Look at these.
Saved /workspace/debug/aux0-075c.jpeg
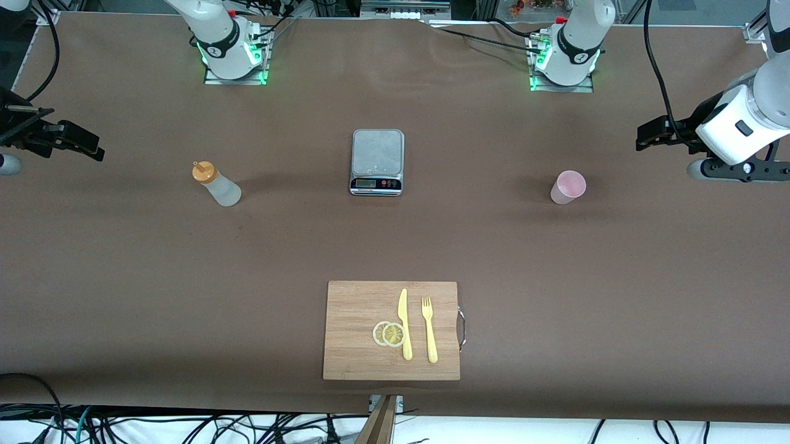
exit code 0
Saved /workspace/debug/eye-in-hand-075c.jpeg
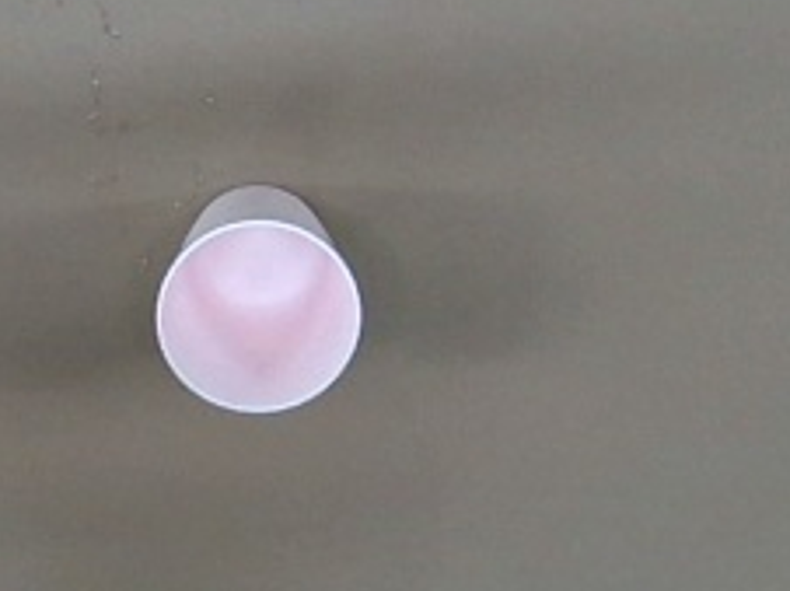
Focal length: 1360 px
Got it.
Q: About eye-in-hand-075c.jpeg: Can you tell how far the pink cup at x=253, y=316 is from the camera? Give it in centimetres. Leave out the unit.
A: 55.0
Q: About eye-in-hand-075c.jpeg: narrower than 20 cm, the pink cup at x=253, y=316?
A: Yep.
